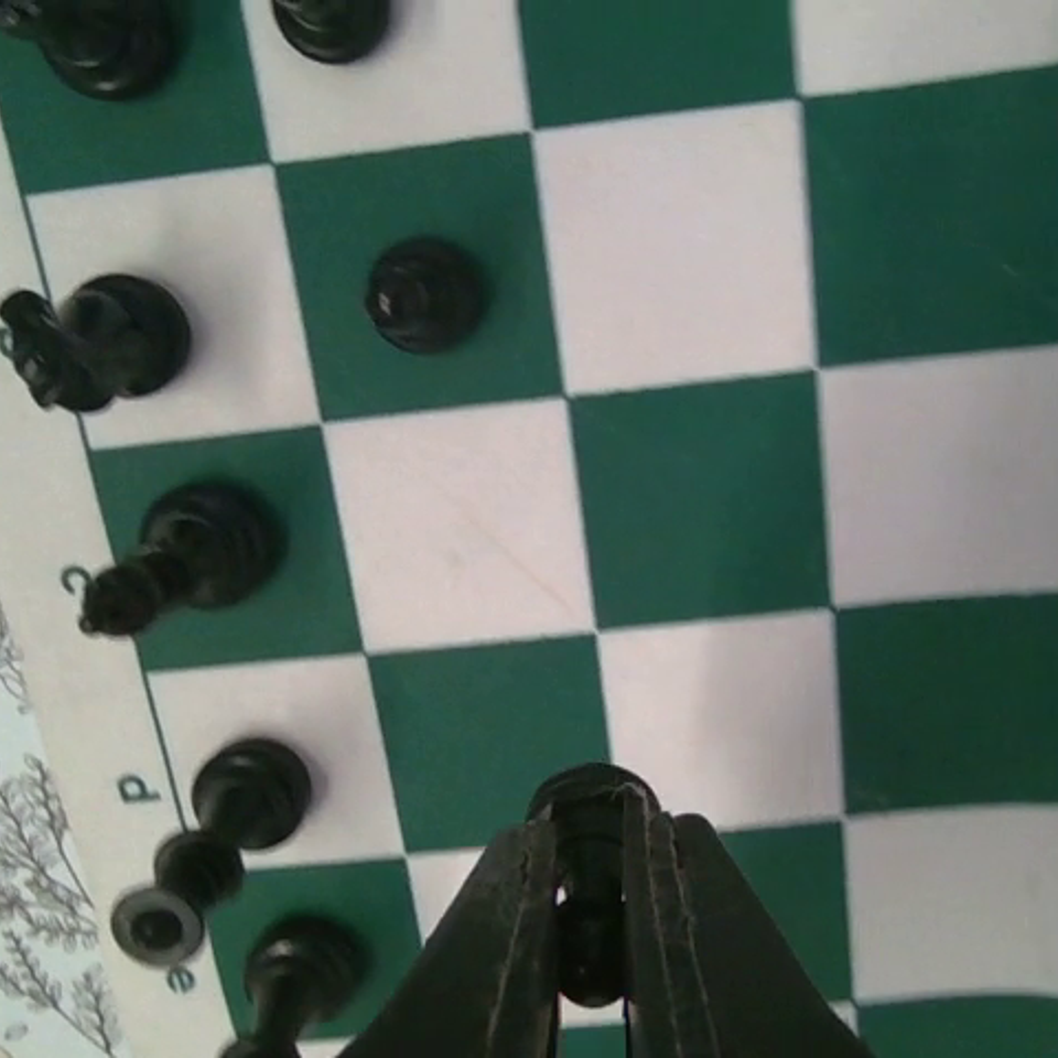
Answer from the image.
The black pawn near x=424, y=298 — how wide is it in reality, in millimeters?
16 mm
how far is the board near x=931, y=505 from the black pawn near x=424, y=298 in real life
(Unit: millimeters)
81 mm
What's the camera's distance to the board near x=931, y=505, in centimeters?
14.3 cm
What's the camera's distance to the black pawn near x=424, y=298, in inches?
5.1 in
